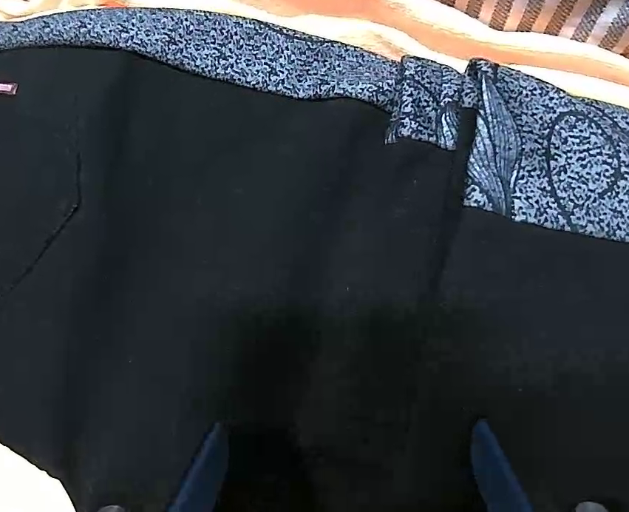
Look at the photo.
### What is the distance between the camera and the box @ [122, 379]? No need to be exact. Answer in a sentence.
I don't see any box in this image.

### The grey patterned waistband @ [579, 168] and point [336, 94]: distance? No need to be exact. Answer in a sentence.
In the real scene, the grey patterned waistband @ [579, 168] and point [336, 94] are separated by 87 millimetres, point to point.

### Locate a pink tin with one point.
I don't see a pink tin.

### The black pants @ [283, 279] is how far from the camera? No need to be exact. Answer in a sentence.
The range from the camera to the black pants @ [283, 279] is 136 millimetres.

